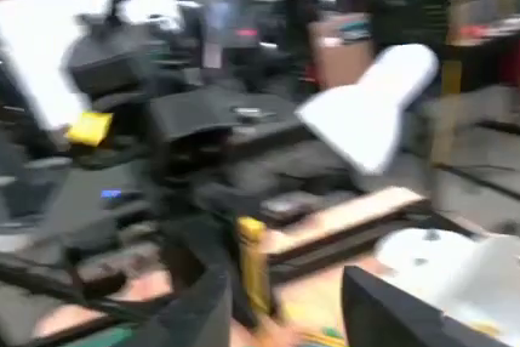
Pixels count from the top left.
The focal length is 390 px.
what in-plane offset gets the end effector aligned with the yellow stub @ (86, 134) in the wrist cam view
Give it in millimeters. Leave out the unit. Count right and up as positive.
-129, 12

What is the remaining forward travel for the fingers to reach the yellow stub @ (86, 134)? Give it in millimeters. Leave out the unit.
181

